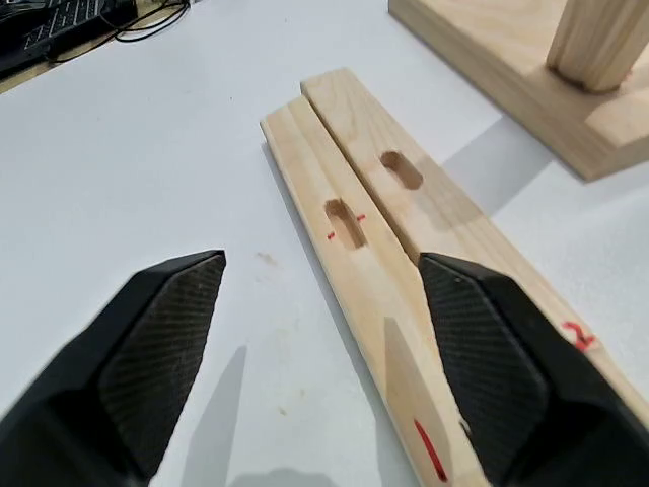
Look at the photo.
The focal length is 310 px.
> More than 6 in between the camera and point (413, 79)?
Yes
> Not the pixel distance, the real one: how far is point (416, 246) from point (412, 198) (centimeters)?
2.8 cm
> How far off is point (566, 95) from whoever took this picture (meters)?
0.166 m
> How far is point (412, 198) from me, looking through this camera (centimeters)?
15.5 cm
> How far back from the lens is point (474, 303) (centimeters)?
6.8 cm
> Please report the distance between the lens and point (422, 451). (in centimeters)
10.3 cm
